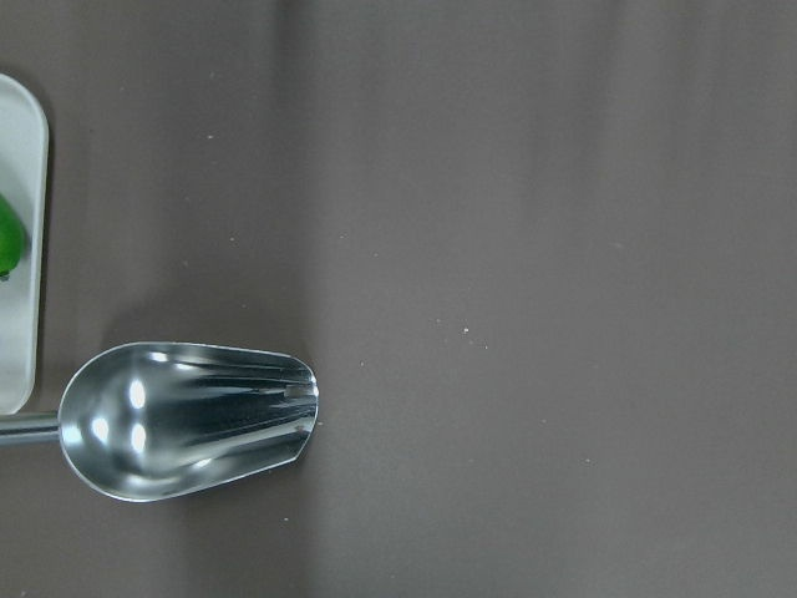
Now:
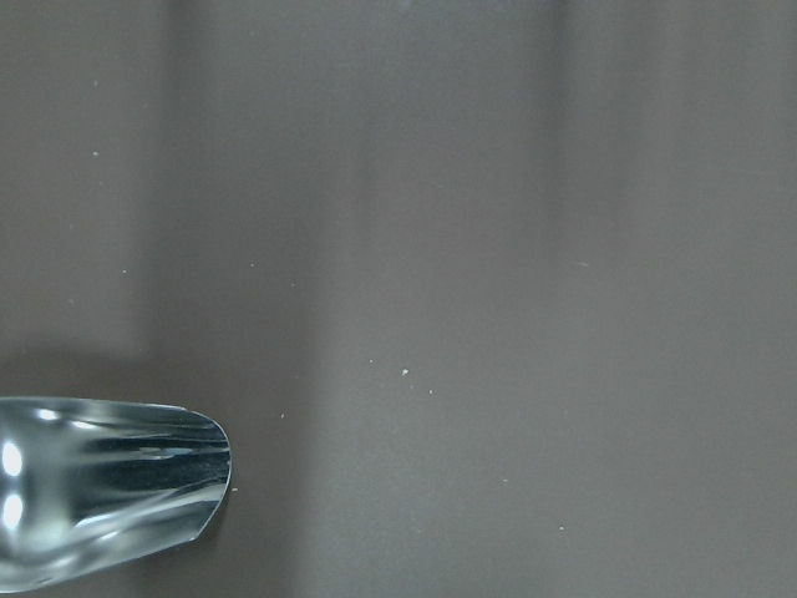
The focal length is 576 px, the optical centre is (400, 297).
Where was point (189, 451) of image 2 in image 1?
[283, 390]
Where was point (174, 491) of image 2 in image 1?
[271, 423]
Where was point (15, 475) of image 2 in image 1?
[139, 407]
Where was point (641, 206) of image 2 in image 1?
[667, 199]
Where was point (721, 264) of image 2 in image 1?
[729, 249]
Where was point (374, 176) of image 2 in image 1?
[447, 165]
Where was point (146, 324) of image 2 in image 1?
[249, 284]
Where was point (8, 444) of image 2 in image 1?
[135, 382]
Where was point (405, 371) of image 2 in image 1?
[466, 330]
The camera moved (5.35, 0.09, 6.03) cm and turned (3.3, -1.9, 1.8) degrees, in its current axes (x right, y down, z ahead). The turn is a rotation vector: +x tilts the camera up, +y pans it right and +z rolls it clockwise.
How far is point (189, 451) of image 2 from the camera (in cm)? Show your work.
Same point in image 1: (283, 390)
Lens distortion: small
Corrected for the turn = (283, 390) rotated by (-3.3, 1.9, -1.8) degrees = (305, 427)
Disparity in x = 305 − 189 = 116 px
Pixels from centre = 305 − 400 = -95 px
Depth = (focal length × move right − pixels from centre × move ahead) / disparity = (576 × 5.35 − (-95) × 6.03) / 116 = (3081.6 − (-572.85)) / 116 = 3654.45 / 116 = 31.5 cm
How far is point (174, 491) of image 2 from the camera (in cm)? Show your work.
Same point in image 1: (271, 423)
Lens distortion: small
Corrected for the turn = (271, 423) rotated by (-3.3, 1.9, -1.8) degrees = (294, 461)
Disparity in x = 294 − 174 = 120 px
Pixels from centre = 294 − 400 = -106 px
Depth = (focal length × move right − pixels from centre × move ahead) / disparity = (576 × 5.35 − (-106) × 6.03) / 120 = (3081.6 − (-639.18)) / 120 = 3720.78 / 120 = 31.0 cm
